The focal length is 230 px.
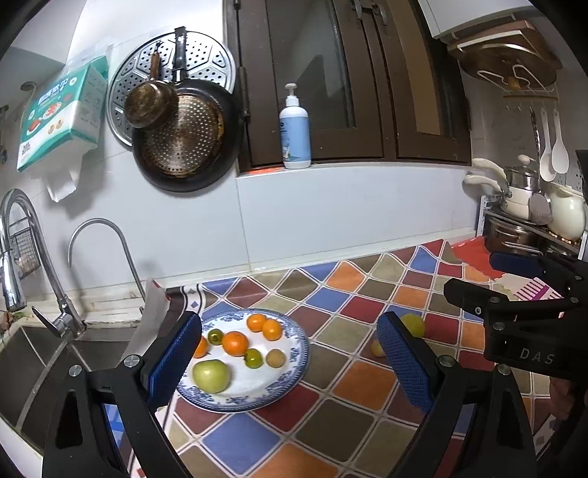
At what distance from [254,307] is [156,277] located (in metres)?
0.247

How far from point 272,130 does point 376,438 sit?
0.578 meters

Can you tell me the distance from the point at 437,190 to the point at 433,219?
0.270ft

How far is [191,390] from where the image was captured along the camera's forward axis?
9.37 inches

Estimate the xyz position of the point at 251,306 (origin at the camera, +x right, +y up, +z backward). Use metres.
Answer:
(-0.085, -0.135, -0.444)

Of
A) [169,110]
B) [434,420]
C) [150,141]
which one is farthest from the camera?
[150,141]

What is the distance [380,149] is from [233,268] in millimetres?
470

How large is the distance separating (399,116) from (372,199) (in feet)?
0.875

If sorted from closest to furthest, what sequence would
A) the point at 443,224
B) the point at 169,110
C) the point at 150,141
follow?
the point at 169,110
the point at 150,141
the point at 443,224

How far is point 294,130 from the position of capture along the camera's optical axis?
431 mm

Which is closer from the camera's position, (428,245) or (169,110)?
(169,110)

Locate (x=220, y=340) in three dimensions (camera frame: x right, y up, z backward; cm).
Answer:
(-11.9, -16.2, -33.2)

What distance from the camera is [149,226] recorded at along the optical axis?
1.394 ft

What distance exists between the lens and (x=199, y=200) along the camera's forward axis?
434mm

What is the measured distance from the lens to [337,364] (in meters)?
0.286

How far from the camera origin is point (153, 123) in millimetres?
306

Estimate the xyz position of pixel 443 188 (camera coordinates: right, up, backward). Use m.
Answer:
(0.418, 0.147, -0.536)

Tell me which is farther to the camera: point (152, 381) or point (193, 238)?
point (193, 238)

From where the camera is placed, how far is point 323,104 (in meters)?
0.492

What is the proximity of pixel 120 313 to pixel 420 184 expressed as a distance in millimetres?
828

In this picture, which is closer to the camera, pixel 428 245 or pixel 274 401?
pixel 274 401

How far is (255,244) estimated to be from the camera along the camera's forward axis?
19.14 inches

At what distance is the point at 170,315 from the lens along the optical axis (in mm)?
415
